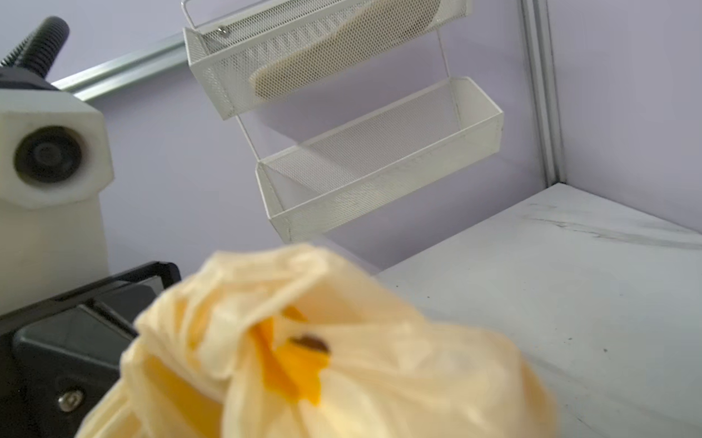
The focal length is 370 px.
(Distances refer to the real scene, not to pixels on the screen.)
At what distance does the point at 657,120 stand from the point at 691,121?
45mm

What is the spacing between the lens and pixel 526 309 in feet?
1.396

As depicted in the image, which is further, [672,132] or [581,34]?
[581,34]

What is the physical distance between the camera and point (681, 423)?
10.10 inches

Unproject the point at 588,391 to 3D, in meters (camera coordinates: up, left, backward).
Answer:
(-0.147, -0.217, -0.309)

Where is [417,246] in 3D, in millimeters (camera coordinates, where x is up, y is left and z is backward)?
(-50, -126, -684)

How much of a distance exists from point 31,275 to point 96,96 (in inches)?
18.14

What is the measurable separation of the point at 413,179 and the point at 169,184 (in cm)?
36.0

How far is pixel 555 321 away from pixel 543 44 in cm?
43.0

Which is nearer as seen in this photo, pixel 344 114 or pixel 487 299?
pixel 487 299

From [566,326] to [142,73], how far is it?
1.948 feet

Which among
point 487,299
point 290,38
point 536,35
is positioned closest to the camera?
point 290,38

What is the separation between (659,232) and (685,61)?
189 millimetres

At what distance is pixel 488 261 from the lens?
538mm

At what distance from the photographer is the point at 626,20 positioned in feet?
1.466

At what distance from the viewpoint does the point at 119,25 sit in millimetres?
520

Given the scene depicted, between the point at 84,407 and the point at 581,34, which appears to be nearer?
the point at 84,407

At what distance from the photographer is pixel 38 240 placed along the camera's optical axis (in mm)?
149

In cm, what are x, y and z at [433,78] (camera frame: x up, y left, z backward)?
(20.6, -13.4, -59.6)

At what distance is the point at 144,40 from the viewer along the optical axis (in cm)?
52.8

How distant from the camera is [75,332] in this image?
0.448 feet

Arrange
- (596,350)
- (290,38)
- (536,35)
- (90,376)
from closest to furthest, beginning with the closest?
(90,376) < (596,350) < (290,38) < (536,35)

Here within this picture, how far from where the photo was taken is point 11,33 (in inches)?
19.93
